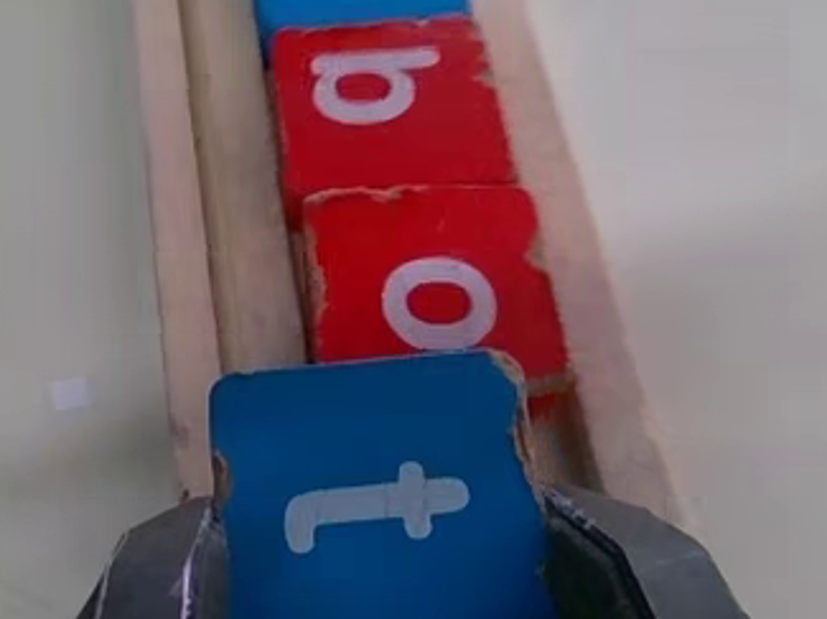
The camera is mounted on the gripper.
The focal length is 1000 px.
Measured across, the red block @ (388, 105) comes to 3.3 cm.
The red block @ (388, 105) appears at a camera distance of 14.4 cm.
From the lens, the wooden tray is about 14.1 cm away.
